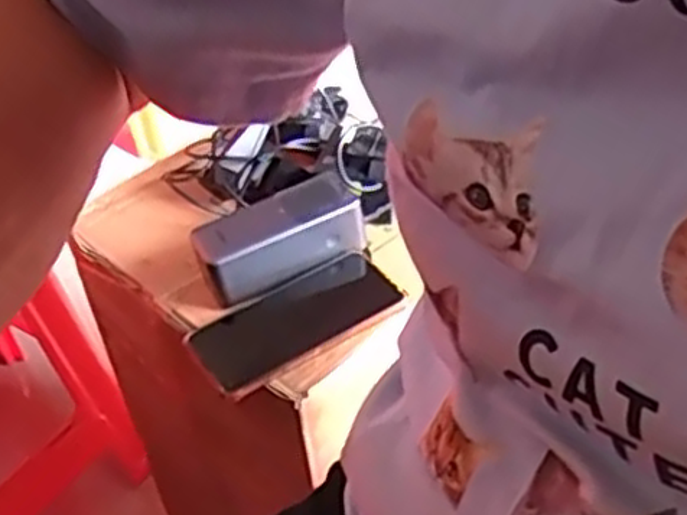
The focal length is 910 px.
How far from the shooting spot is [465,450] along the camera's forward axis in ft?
0.996

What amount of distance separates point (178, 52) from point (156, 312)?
17.36 inches

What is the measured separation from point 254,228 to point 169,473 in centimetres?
36.1

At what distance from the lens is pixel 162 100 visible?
326 millimetres

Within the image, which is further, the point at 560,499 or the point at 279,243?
the point at 279,243

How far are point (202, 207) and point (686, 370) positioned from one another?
62.6 centimetres

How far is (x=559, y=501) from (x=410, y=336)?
0.150 m

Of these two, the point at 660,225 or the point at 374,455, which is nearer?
the point at 660,225

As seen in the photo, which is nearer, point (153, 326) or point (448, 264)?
point (448, 264)

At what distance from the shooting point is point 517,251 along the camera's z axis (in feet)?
0.765

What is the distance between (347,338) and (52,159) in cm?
40.4

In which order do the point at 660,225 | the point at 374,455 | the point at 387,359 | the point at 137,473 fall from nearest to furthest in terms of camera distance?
the point at 660,225 < the point at 374,455 < the point at 387,359 < the point at 137,473

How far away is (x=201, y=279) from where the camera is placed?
0.738 m

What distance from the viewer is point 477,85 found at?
239mm

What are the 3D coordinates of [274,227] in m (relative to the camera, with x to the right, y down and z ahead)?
(-0.053, -0.023, 0.695)

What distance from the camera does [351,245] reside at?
723 mm

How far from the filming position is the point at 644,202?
21.6 cm

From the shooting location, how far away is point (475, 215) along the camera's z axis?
0.239 metres

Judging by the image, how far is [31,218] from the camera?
0.830ft

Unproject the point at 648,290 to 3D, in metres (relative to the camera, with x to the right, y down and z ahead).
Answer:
(0.071, 0.008, 0.214)

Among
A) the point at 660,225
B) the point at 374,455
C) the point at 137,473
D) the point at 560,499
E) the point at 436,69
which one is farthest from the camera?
the point at 137,473

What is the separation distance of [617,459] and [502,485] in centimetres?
5.0

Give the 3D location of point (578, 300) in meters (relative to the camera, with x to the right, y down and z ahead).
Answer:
(0.058, 0.011, 0.229)
